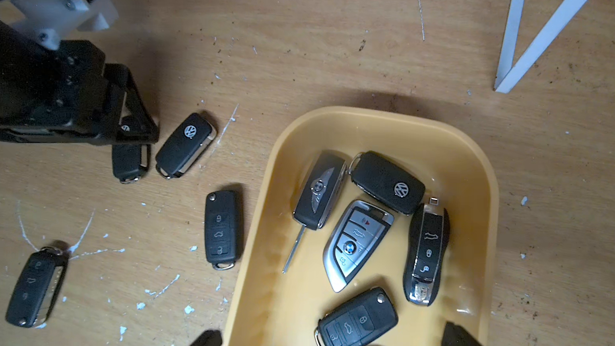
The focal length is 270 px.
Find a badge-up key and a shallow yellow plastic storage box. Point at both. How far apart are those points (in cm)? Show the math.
Badge-up key: at (319, 193), depth ~ 24.2 cm
Shallow yellow plastic storage box: at (280, 304), depth ~ 24.3 cm
Difference across the image ~ 10.1 cm
Depth difference = 24.3 - 24.2 = 0.1 cm
Distance = sqrt(difference across the image**2 + depth difference**2) = sqrt(10.1**2 + 0.1**2) = 10.1 cm
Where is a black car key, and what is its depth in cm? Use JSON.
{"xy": [365, 317], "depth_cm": 21.7}
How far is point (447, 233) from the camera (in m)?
0.225
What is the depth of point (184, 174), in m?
0.283
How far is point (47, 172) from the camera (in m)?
0.303
